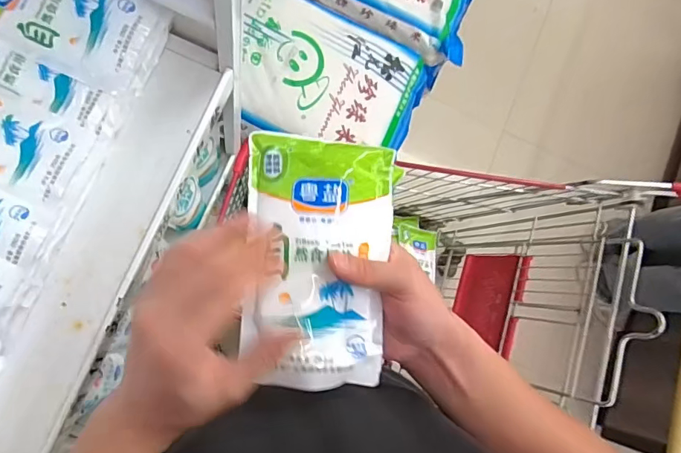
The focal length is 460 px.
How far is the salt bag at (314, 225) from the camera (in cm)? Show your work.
Opposite edges: (323, 141), (313, 390)
Real size ~ 19.2 cm
Size in the image = sqrt((323 - 313)**2 + (390 - 141)**2) = 249 px
Depth = focal length * real size / size in the image = 460 * 19.2 / 249 = 35.5 cm
